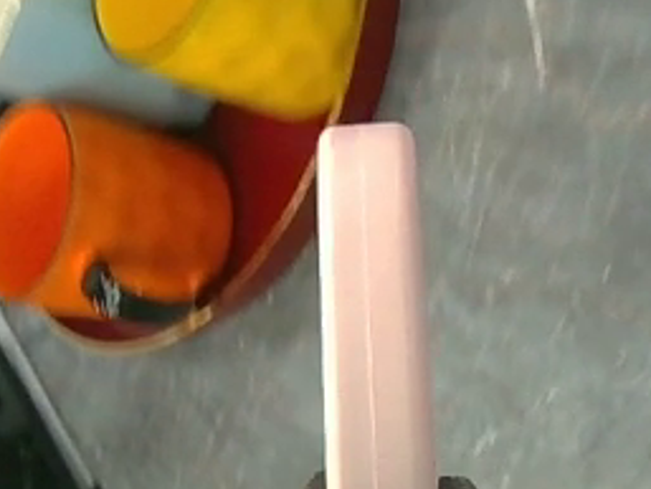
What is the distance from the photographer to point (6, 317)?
2.024 feet

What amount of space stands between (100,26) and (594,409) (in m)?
0.24

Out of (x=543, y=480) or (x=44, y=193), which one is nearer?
(x=543, y=480)

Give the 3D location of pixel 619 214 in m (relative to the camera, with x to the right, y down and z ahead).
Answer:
(0.096, -0.010, 0.320)

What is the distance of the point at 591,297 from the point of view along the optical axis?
12.65 inches

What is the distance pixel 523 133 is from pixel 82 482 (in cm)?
30.8

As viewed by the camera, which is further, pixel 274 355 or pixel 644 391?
pixel 274 355

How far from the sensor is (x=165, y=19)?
37.1 cm

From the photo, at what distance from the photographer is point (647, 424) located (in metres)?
0.30

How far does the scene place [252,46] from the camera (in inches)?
14.88

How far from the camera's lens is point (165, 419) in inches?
18.97

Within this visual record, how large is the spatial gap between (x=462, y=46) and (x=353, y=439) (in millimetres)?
300

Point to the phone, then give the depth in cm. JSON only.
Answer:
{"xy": [373, 335], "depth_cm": 10.9}

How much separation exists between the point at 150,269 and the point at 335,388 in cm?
32.6

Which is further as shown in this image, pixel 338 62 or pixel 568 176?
pixel 338 62

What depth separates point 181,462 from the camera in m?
0.47

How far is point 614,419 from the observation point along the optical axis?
1.003 ft

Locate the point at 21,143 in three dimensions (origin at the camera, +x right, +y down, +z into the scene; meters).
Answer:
(-0.129, -0.042, 0.442)
